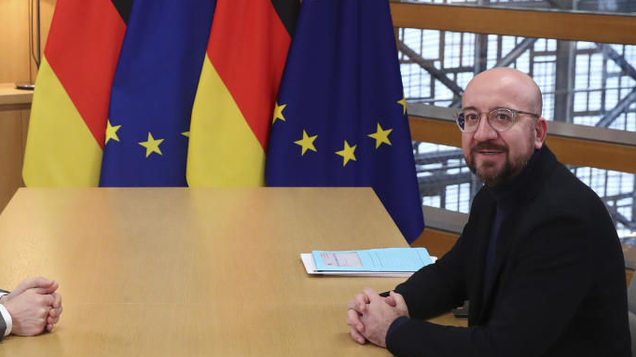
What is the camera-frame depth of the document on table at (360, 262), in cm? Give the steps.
Opposite edges: (301, 262), (434, 262)
Actual size parallel to the image plane ≈ 34.0 cm
Apparent size = 434 − 301 = 133 px
Focal length ≈ 990 px
Depth = focal length × actual size ÷ apparent size = 990 × 34.0 ÷ 133 = 253.1 cm
